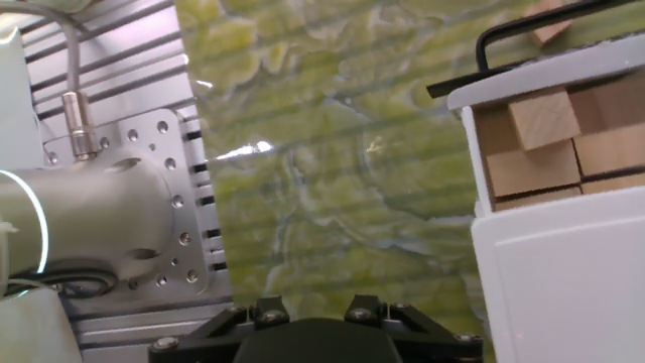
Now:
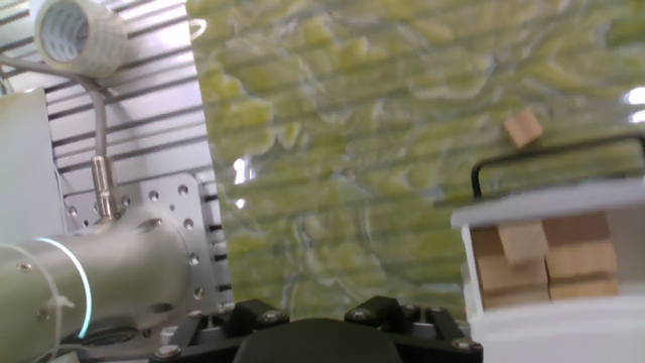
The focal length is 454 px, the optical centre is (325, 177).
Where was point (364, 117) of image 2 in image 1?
[359, 28]
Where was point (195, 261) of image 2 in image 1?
[178, 204]
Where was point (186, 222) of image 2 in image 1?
[168, 162]
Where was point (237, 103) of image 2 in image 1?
[216, 25]
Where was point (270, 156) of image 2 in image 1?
[255, 84]
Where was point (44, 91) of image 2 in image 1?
[20, 32]
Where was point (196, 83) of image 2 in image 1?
[172, 7]
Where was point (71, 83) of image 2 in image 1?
[46, 21]
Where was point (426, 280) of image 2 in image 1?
[435, 214]
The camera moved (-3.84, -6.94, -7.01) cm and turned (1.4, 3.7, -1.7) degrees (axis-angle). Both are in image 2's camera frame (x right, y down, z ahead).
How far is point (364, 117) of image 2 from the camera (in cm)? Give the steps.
Same point in image 1: (359, 28)
Lens distortion: small
Corrected for the turn = (359, 28) rotated by (-1.4, -3.7, 1.7) degrees = (334, 41)
Shift in y = 41 - 117 = -76 px
Pixels from centre = 41 - 177 = -136 px
Depth = (focal length * move down - pixels from centre * move ahead) / shift = (454 * (-6.94) - (-136) * (-7.01)) / (-76) = (-3150.76 - 953.36) / (-76) = -4104.12 / (-76) = 54.0 cm
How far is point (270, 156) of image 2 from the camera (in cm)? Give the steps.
Same point in image 1: (255, 84)
Lens distortion: small
Corrected for the turn = (255, 84) rotated by (-1.4, -3.7, 1.7) degrees = (228, 92)
Shift in y = 92 - 156 = -64 px
Pixels from centre = 92 - 177 = -85 px
Depth = (focal length * move down - pixels from centre * move ahead) / shift = (454 * (-6.94) - (-85) * (-7.01)) / (-64) = (-3150.76 - 595.85) / (-64) = -3746.61 / (-64) = 58.5 cm
